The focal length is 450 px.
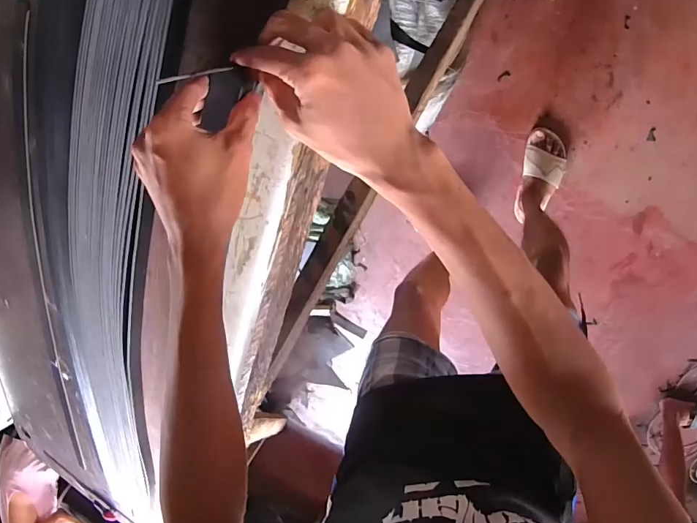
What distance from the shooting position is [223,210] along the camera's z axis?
275 millimetres

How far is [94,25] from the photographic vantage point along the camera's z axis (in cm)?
31.1

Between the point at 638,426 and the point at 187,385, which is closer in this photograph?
the point at 187,385

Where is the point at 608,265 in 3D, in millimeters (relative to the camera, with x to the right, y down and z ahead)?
(721, -2, 1096)

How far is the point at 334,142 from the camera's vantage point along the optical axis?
279 millimetres

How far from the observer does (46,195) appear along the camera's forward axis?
18.12 inches

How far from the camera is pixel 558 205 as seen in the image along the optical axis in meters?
1.07

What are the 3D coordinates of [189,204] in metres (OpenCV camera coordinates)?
(-0.097, -0.036, 0.263)

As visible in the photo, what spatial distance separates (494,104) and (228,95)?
881 millimetres

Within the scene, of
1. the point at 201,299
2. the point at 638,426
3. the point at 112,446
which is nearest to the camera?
the point at 201,299

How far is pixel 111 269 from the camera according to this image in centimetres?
46.1

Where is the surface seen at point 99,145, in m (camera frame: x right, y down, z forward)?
(-0.236, -0.117, 0.376)

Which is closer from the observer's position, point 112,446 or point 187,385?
point 187,385

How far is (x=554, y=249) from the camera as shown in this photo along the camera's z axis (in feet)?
2.34

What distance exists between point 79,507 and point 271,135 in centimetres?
239.5

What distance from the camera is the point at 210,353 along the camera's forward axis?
0.30m

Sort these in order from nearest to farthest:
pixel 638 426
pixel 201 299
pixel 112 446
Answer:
pixel 201 299 < pixel 112 446 < pixel 638 426

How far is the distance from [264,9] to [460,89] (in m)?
0.84

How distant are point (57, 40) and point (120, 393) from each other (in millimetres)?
508

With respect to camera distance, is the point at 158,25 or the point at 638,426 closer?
the point at 158,25

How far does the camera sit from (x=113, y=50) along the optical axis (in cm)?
31.9

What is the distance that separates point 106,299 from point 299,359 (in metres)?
1.11

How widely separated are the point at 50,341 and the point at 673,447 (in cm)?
158.4
